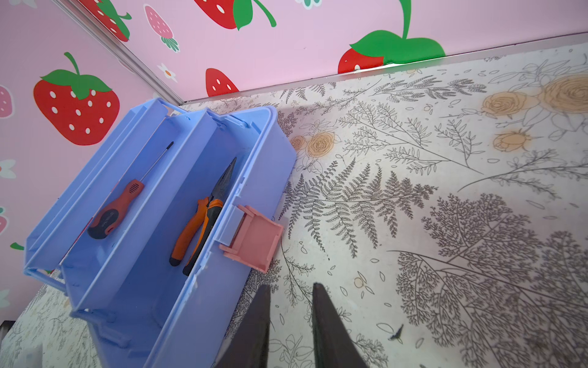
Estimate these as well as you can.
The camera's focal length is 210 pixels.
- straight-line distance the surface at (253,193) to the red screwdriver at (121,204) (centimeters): 20.9
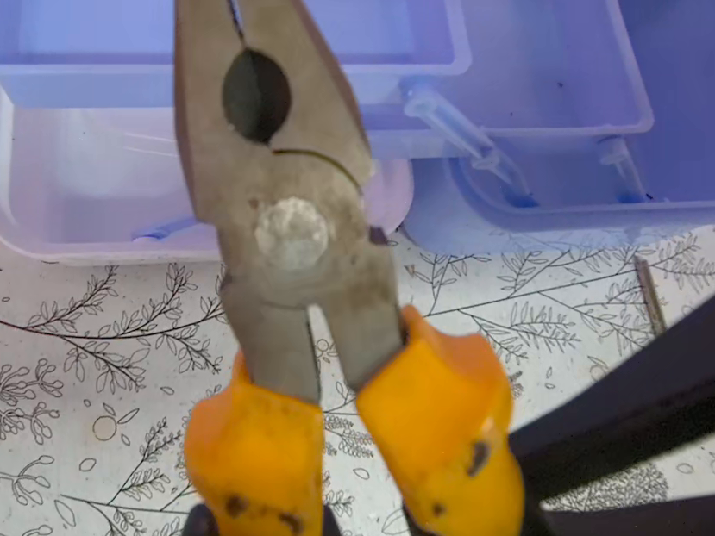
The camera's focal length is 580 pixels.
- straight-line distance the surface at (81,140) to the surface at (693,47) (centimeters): 30.2
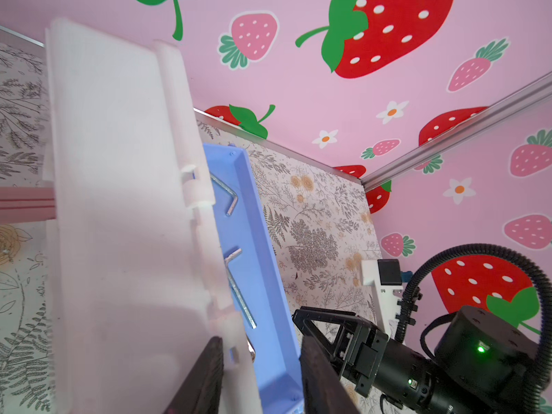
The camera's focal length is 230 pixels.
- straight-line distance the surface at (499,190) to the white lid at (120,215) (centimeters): 72.6
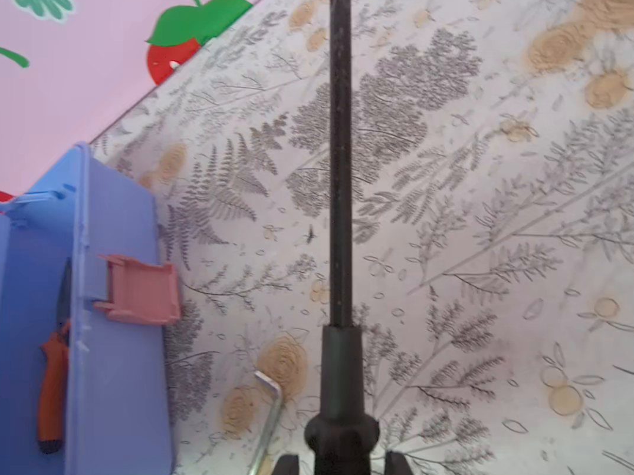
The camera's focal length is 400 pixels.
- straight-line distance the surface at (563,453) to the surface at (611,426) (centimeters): 2.2
